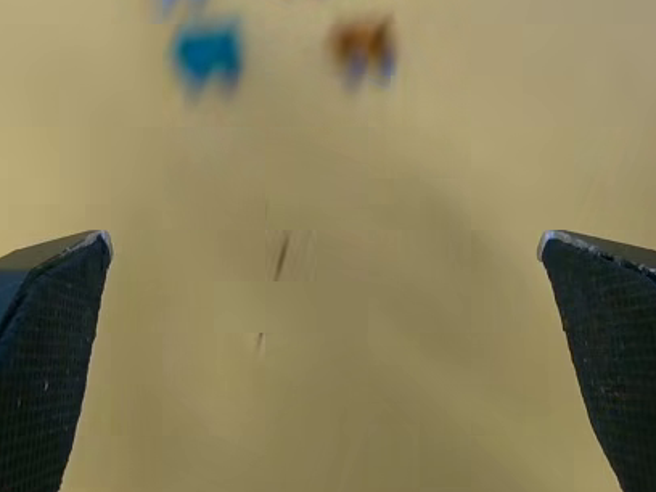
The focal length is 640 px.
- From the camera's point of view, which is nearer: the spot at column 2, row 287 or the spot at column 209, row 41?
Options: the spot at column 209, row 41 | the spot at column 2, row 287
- the spot at column 2, row 287
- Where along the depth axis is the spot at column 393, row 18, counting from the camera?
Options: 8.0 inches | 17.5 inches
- 8.0 inches
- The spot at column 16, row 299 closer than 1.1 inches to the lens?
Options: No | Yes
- No
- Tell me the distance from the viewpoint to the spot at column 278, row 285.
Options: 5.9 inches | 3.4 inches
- 5.9 inches
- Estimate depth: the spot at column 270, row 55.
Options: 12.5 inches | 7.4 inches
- 7.4 inches
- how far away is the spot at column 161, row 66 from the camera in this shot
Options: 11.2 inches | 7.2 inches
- 7.2 inches
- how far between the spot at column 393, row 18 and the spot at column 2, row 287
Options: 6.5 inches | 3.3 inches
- 6.5 inches
